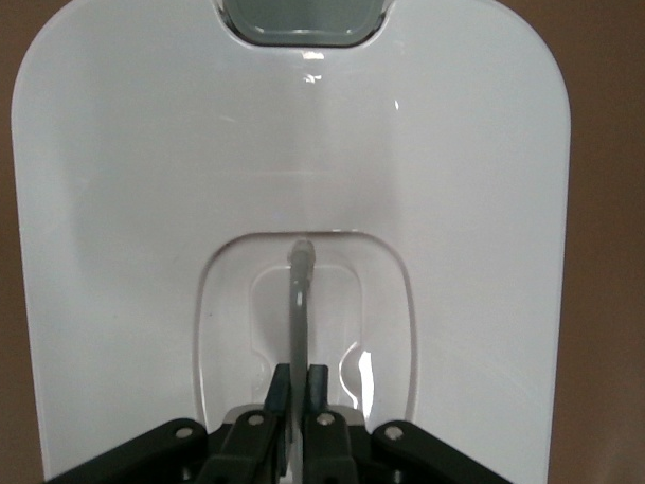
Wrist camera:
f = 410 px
Prompt: How far is the thin grey handle at x=300, y=308 from where the picture was taken?
A: 6.4 inches
B: 3.5 inches
Response: A

Prompt: Is the spot at pixel x=225, y=394 nearer than 4 inches to the camera or not?
A: No
B: Yes
Response: A

Prompt: So is the spot at pixel x=407, y=256 further from the camera than 3.6 inches, would you say?
A: No
B: Yes
Response: B

Prompt: Find the distance between the spot at pixel x=407, y=256 and the thin grey handle at x=300, y=308.
A: 4.0 inches
B: 7.9 inches
C: 2.0 inches
D: 1.0 inches
Response: C

Prompt: How far from the spot at pixel x=226, y=71 is the spot at pixel x=557, y=274?
A: 47.2 inches
B: 6.4 inches
C: 24.3 inches
D: 12.5 inches
Response: B

Prompt: Report the depth value at the spot at pixel x=423, y=176.
A: 6.7 inches
B: 9.6 inches
C: 13.7 inches
Response: A

Prompt: If you measured straight from the spot at pixel x=560, y=91 to the spot at pixel x=423, y=176 with a ruler, what would you get?
A: 19.5 inches
B: 5.2 inches
C: 2.7 inches
D: 10.0 inches
Response: C

